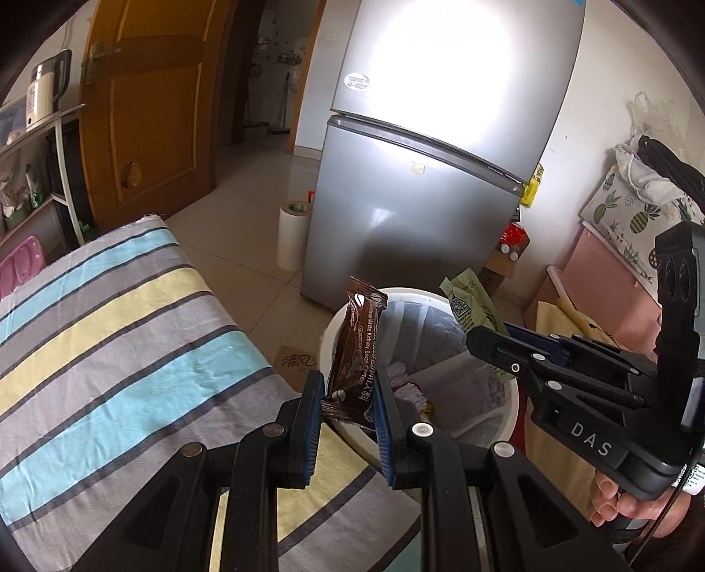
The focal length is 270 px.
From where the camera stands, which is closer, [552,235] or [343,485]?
[343,485]

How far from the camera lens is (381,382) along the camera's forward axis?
0.109m

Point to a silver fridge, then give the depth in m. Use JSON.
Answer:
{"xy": [418, 175], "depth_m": 0.532}

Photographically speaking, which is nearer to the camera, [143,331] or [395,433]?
[395,433]

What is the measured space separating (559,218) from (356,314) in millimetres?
1234

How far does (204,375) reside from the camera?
0.172m

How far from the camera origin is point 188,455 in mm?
61

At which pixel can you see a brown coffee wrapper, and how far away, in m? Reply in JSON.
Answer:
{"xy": [358, 347], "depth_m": 0.127}

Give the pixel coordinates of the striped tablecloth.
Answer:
[111, 334]

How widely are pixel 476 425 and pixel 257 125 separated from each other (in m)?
3.267

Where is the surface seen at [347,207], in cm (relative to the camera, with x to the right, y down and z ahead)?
(-0.6, -25.1, 64.5)

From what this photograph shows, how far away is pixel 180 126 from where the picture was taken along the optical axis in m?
0.897

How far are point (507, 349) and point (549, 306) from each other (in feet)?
2.014

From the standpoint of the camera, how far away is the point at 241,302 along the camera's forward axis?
87.9 cm

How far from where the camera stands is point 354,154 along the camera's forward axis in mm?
548

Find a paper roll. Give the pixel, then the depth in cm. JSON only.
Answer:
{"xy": [293, 234], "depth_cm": 91.6}

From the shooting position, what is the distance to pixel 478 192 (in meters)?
0.510

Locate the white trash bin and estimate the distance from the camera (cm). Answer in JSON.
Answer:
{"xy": [511, 411], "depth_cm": 25.2}

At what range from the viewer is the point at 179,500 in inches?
1.71

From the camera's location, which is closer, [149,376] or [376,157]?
[149,376]

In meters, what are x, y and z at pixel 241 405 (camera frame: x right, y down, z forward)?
(-0.074, 0.066, 0.166)

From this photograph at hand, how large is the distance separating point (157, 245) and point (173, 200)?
1.192 metres
